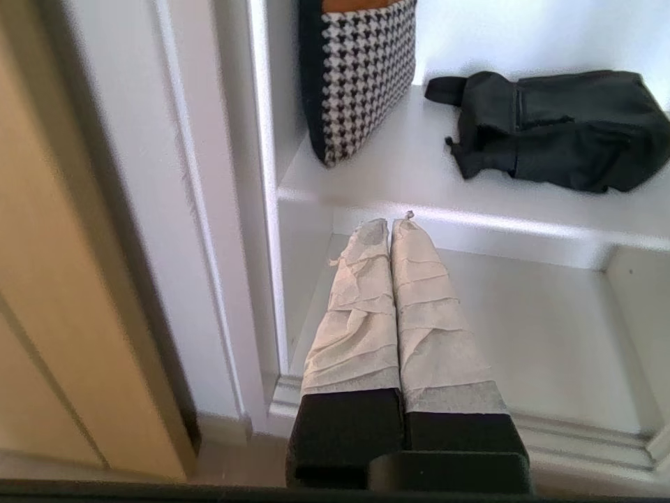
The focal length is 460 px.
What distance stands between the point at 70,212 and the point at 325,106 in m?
0.355

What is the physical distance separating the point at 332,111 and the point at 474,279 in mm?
694

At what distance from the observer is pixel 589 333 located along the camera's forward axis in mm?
1034

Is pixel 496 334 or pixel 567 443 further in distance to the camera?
pixel 496 334

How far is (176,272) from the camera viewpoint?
0.582 meters

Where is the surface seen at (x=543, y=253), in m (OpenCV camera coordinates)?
(0.556, 0.005, 1.204)

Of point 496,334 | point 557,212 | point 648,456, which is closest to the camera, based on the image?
point 557,212

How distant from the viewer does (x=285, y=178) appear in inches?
25.68

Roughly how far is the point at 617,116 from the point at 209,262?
0.596 meters

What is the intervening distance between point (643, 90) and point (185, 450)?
3.112ft

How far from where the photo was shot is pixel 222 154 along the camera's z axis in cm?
47.1

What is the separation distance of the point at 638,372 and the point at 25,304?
1108 mm

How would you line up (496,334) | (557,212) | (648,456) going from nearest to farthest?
(557,212) → (648,456) → (496,334)

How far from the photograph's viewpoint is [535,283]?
1158mm

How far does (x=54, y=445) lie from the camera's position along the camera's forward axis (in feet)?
2.542

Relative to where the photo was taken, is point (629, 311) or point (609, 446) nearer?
point (609, 446)

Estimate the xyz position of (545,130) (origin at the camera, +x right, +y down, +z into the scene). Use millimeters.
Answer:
(291, -167, 625)

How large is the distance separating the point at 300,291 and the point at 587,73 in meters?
0.678

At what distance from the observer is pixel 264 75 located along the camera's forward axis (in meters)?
0.515

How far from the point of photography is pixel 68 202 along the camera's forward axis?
392 mm

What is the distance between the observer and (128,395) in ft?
1.969

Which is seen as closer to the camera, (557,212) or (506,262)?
(557,212)

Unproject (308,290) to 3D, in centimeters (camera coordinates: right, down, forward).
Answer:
(-5.8, 8.7, 100.9)
